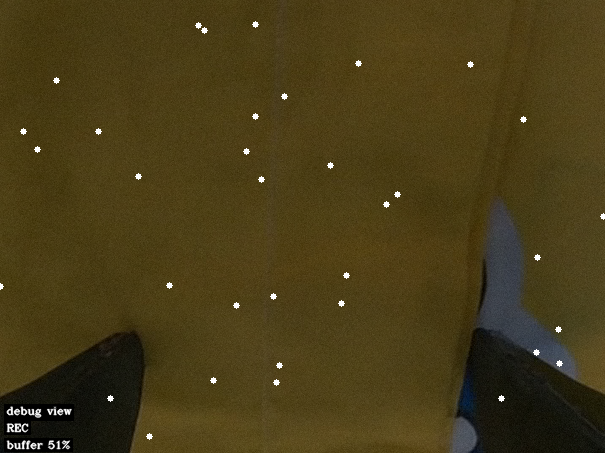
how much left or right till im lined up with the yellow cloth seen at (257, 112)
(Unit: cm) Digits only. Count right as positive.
-0.9
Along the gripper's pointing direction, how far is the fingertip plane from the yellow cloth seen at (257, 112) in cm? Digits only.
2.2
